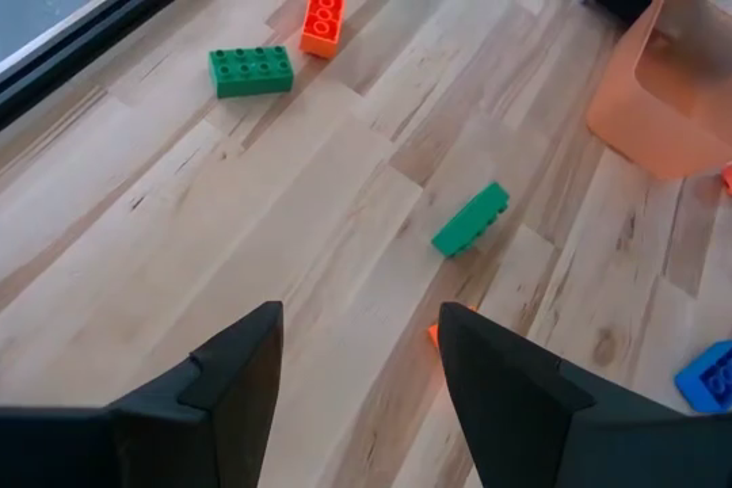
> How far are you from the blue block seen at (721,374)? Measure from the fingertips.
Looks like 0.398 metres.
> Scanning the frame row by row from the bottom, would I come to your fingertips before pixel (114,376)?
No.
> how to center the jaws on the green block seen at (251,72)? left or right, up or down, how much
Just 0.074 metres left and 0.068 metres up.
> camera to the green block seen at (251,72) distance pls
Estimated at 0.356 metres.
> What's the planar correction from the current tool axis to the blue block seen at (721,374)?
It's 0.306 metres right and 0.160 metres down in the gripper's frame.
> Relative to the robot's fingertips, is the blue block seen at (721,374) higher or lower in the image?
In the image, the blue block seen at (721,374) appears lower than the robot's fingertips.
